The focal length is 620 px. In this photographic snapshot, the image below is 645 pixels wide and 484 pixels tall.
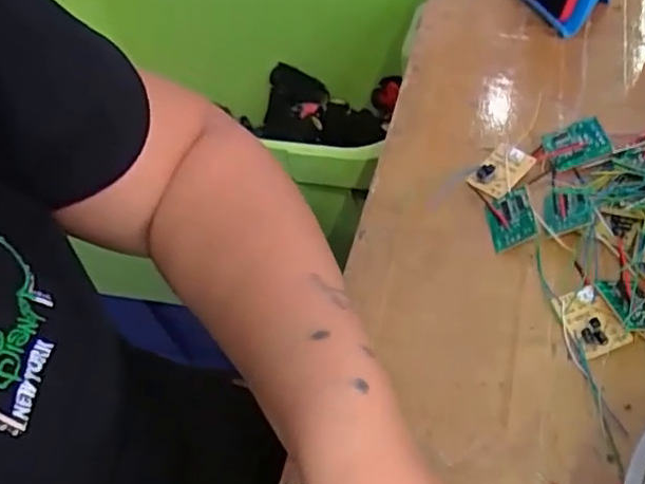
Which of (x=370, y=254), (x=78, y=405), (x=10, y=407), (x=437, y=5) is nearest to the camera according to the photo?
(x=10, y=407)

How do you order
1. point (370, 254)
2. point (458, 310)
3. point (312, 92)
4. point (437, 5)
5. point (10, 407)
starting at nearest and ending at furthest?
point (10, 407) → point (458, 310) → point (370, 254) → point (437, 5) → point (312, 92)

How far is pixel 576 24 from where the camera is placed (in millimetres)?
485

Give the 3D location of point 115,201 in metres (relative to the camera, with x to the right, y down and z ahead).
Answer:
(-0.085, -0.016, 0.287)

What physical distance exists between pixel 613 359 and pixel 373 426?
0.18 metres

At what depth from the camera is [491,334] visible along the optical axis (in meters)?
0.33

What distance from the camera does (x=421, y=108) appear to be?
47.6cm

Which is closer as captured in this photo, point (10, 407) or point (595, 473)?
point (10, 407)

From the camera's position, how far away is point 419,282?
0.36 m

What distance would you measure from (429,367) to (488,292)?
0.194ft

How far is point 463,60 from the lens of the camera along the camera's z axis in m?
0.50

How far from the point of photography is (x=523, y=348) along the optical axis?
1.059 ft

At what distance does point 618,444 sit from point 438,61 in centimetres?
33.4

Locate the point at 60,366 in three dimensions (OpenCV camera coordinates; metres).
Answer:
(-0.087, 0.043, 0.228)

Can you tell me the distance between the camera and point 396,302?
1.164 feet

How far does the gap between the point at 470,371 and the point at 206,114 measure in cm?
18.5

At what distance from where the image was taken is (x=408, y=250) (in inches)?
14.85

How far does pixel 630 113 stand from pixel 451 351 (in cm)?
23.2

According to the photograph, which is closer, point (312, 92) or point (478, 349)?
point (478, 349)

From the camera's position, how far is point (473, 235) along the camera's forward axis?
1.243ft

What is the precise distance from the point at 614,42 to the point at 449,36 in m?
0.13

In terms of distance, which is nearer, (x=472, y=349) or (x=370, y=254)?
(x=472, y=349)

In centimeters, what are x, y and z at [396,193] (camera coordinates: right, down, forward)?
(5.0, -3.1, 40.8)
